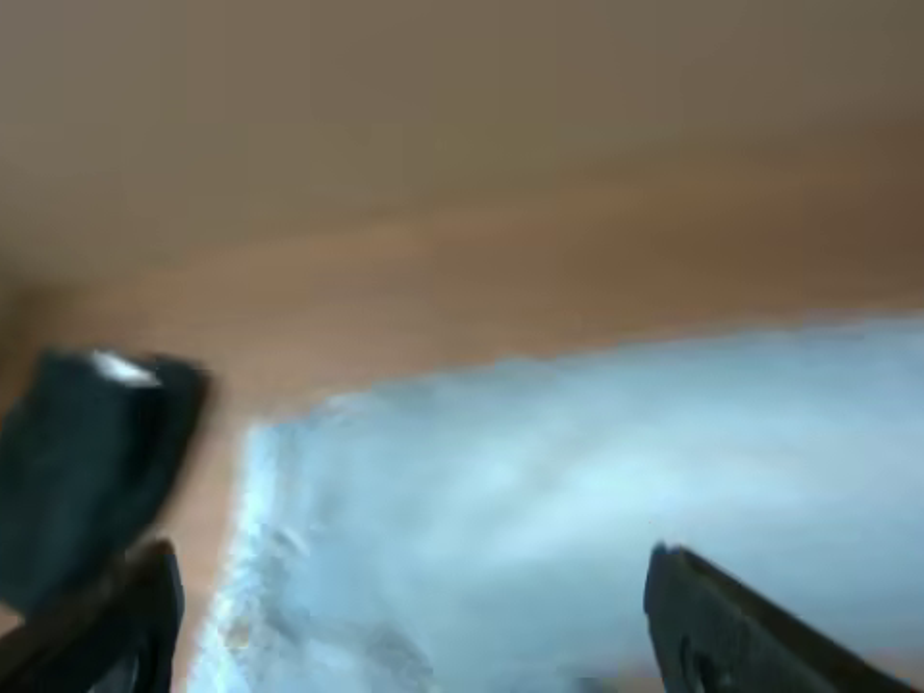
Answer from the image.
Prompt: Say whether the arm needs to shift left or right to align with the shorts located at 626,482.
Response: Right, no doubt.

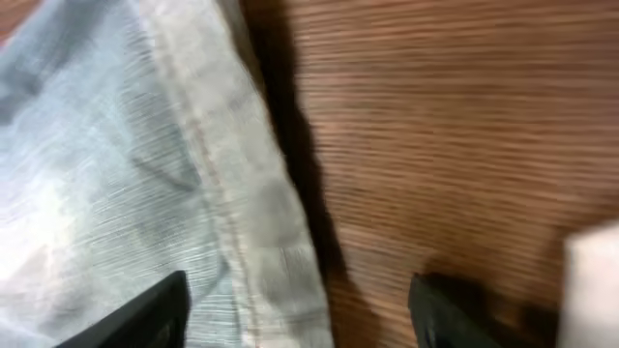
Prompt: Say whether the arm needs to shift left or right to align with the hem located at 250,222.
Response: Left, no doubt.

